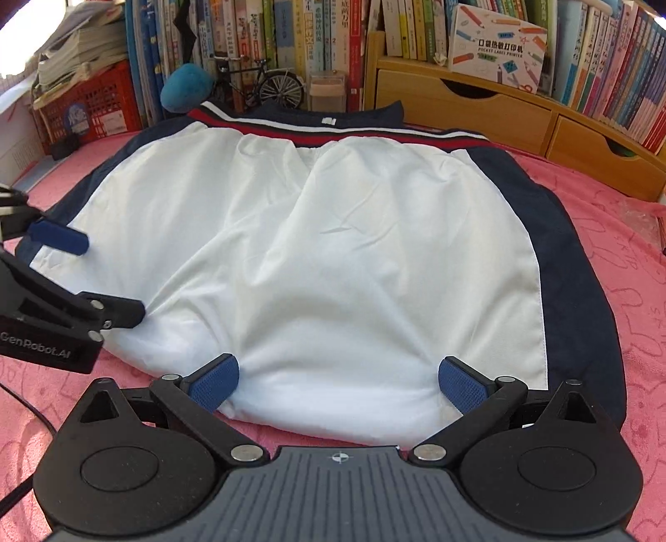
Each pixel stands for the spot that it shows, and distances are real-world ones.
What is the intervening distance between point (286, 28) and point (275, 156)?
0.836 ft

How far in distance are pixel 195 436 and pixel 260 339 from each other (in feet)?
0.30

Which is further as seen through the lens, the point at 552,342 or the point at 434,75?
the point at 434,75

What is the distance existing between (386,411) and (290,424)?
0.146ft

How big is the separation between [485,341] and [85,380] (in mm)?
237

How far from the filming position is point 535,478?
0.04m

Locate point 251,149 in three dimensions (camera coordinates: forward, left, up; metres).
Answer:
(0.253, 0.077, 0.122)

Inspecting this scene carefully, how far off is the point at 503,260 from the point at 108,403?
0.19m

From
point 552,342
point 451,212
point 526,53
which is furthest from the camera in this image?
point 526,53

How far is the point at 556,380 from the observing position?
131mm

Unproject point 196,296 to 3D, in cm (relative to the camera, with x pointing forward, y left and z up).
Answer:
(16.5, 8.0, -0.6)

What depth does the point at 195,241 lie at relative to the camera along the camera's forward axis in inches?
7.51

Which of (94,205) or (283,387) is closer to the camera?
(283,387)

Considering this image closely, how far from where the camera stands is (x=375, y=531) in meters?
0.04

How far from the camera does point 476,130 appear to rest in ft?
1.10

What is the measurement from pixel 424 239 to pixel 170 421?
0.496ft

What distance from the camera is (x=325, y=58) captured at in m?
0.34

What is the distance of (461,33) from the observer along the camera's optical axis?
0.821ft

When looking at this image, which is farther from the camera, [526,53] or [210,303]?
[526,53]

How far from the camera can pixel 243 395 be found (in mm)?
140

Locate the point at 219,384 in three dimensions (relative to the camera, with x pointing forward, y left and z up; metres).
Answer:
(0.110, 0.045, -0.038)

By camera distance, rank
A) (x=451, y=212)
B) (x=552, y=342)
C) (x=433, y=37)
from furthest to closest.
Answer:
(x=433, y=37) > (x=451, y=212) > (x=552, y=342)

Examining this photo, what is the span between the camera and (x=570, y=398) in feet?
0.23
